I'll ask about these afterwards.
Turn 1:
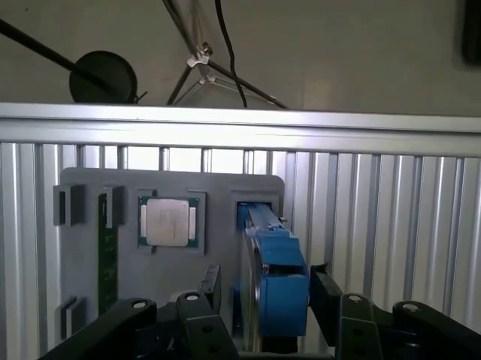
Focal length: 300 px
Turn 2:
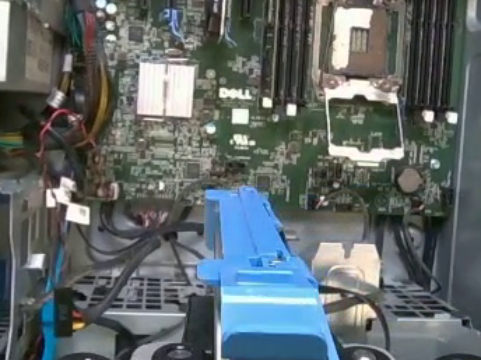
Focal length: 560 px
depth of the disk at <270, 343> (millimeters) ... 103
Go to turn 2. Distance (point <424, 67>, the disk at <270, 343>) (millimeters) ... 419
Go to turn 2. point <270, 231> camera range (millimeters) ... 171
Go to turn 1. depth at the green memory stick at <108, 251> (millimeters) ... 261
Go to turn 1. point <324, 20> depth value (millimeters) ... 1050
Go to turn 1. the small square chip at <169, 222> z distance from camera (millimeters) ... 260
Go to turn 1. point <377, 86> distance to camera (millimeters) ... 1058
